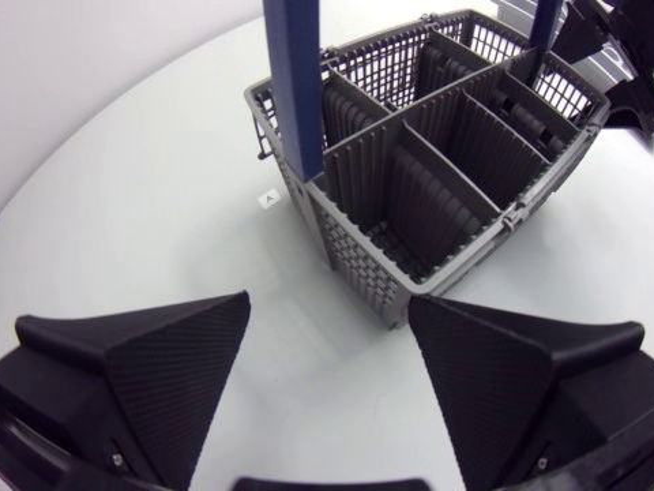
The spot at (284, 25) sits 2.6 inches from the camera.
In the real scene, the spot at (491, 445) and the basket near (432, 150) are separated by 5.2 inches, point to point.
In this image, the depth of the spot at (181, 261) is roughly 10.1 inches.
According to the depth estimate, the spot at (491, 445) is 2.2 inches from the camera.
